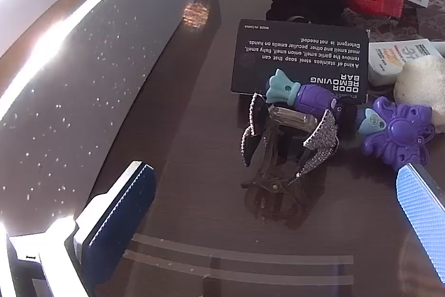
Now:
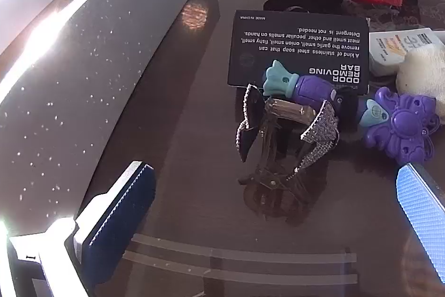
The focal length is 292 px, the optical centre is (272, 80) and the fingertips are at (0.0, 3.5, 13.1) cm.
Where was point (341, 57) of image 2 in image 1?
[341, 67]
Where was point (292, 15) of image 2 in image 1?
[294, 25]
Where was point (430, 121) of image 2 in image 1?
[425, 130]
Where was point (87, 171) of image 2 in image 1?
[91, 173]
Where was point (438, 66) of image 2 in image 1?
[435, 77]
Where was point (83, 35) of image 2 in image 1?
[91, 39]
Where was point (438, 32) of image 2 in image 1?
[435, 43]
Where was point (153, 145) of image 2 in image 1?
[155, 148]
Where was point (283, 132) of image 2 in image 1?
[284, 139]
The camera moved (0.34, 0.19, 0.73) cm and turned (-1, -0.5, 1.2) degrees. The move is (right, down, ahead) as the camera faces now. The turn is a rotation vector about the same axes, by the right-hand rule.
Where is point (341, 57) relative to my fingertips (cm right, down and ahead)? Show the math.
In image 1: (341, 67)
Lens distortion: small
Without the rotation = (341, 67) rotated by (1, 0.5, -1.2) degrees = (343, 60)
Parallax in y = 60 - 57 = 3 px, too small to triangulate
Depth ≈ 20.4 cm
Right of the camera = (x - centre x) · depth / focal length = (341 - 272) · 20.4 / 292 = 4.8 cm
Down from the camera = (y - centre y) · depth / focal length = (57 - 80) · 20.4 / 292 = -1.6 cm
Offset = (right, down, depth) - fingertips = (4.8, -1.6, 20.4) - (0.0, 3.5, 13.1) = (4.8, -5.1, 7.3) cm
If I closed now, would that point be between the fingertips? no
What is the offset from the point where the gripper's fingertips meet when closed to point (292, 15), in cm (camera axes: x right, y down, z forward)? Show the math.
In image 1: (294, 25)
Lens distortion: small
Without the rotation = (294, 25) rotated by (1, 0.5, -1.2) degrees = (295, 19)
Parallax in y = 19 - 15 = 4 px, too small to triangulate
Depth ≈ 21.0 cm
Right of the camera = (x - centre x) · depth / focal length = (292 - 272) · 21.0 / 292 = 1.4 cm
Down from the camera = (y - centre y) · depth / focal length = (15 - 80) · 21.0 / 292 = -4.7 cm
Offset = (right, down, depth) - fingertips = (1.4, -4.7, 21.0) - (0.0, 3.5, 13.1) = (1.4, -8.2, 7.9) cm
If I closed now, would that point be between the fingertips? no
